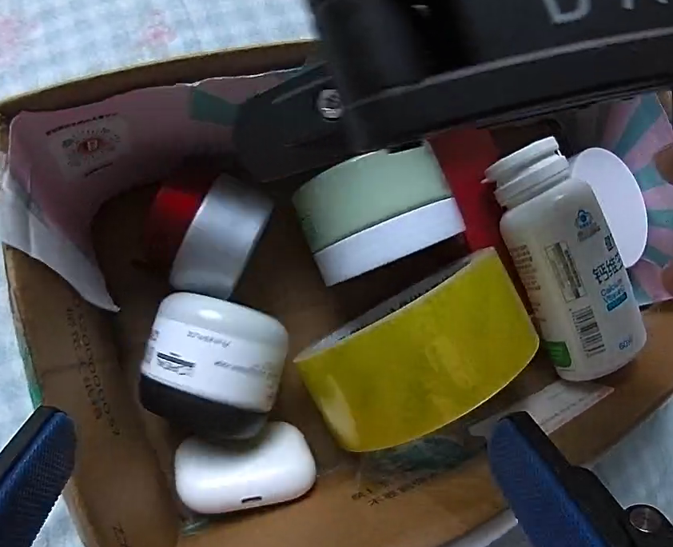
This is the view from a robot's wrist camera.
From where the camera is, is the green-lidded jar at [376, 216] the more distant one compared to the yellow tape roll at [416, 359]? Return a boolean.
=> True
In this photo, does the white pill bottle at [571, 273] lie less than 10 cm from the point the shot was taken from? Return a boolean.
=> False
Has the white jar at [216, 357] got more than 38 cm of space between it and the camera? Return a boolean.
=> False
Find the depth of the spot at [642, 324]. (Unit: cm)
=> Roughly 19.7 cm.
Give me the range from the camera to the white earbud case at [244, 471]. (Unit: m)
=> Roughly 0.185 m.
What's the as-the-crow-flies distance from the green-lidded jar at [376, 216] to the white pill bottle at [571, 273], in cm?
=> Roughly 9.0 cm.
